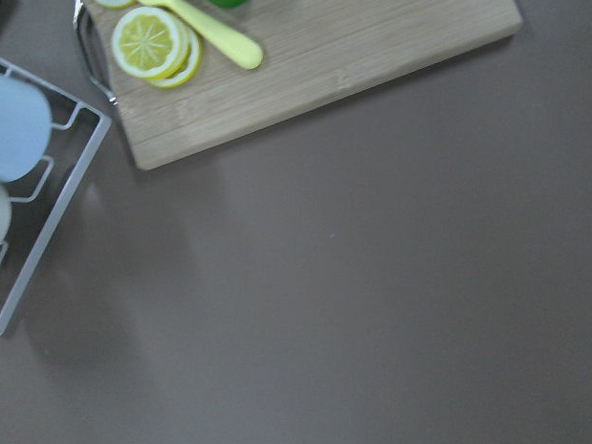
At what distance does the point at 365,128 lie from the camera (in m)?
0.368

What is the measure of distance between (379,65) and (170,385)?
316 mm

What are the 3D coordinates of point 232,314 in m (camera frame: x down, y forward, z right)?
(0.078, 0.375, -0.053)

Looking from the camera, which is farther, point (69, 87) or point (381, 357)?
point (69, 87)

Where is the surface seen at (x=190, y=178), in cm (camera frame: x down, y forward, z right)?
(-3.8, 38.5, -9.1)

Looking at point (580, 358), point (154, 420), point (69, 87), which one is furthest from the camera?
point (69, 87)

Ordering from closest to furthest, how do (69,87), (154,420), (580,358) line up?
(580,358)
(154,420)
(69,87)

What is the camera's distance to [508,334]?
0.347 metres

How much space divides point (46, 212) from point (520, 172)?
15.95 inches

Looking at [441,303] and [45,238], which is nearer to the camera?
[441,303]

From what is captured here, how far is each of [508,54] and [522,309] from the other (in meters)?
0.203

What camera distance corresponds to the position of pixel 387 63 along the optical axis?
353 millimetres

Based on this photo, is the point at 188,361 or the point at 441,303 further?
the point at 188,361

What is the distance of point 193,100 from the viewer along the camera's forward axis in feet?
1.216

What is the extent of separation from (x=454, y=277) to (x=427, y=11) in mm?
212

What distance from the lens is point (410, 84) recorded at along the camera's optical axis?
36.6 cm

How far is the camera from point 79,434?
38.7 cm

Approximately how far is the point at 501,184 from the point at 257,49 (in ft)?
0.728

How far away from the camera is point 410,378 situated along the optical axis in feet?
1.163

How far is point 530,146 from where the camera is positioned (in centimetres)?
35.1

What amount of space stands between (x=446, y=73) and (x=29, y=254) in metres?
0.393

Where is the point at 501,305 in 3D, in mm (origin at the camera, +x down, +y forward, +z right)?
(66, 348, 161)

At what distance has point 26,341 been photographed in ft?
1.303
